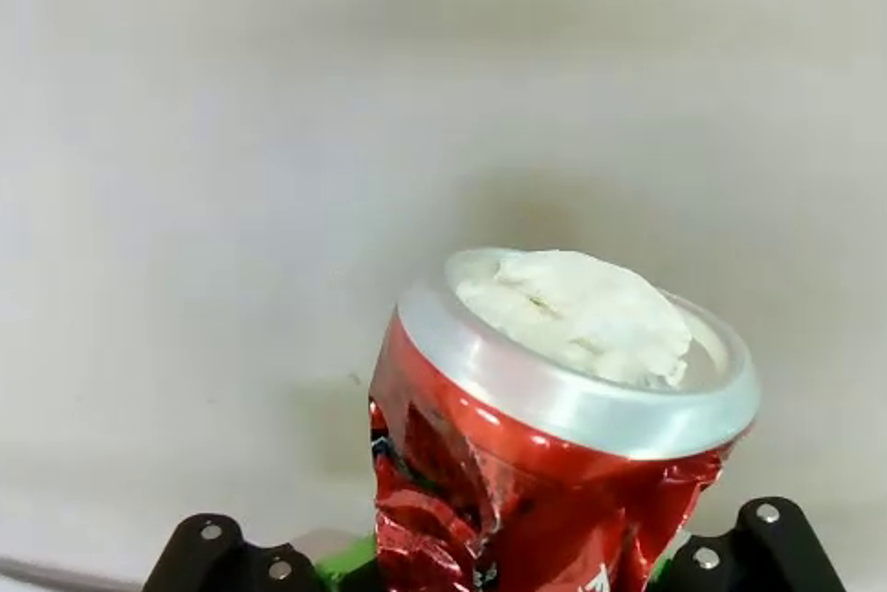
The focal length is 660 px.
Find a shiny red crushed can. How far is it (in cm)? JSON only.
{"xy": [537, 482], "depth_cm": 9.8}
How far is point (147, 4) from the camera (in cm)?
14.9
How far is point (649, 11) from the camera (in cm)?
15.0
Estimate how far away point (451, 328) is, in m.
0.103
